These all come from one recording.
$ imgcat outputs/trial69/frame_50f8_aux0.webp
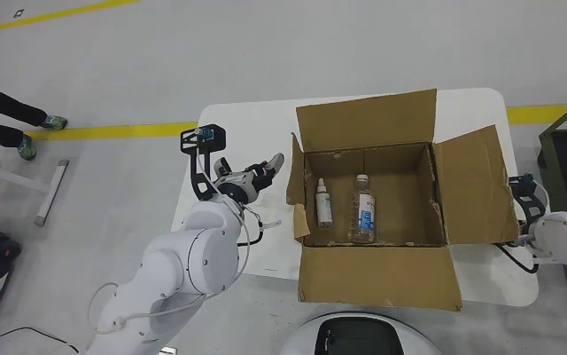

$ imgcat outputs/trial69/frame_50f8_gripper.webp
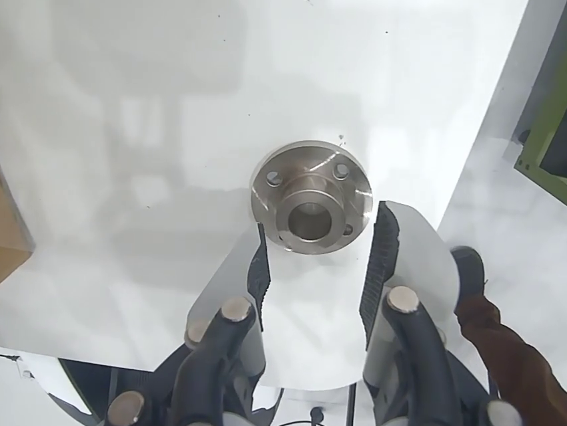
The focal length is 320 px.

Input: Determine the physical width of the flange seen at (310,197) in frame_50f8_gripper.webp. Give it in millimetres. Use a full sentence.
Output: The breadth of the flange seen at (310,197) in frame_50f8_gripper.webp is about 55 mm.
